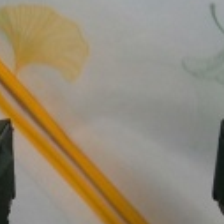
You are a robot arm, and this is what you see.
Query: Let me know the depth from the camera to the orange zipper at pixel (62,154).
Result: 15.6 cm
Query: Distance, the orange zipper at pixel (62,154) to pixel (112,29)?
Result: 6.6 cm
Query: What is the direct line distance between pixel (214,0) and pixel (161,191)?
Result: 9.8 cm
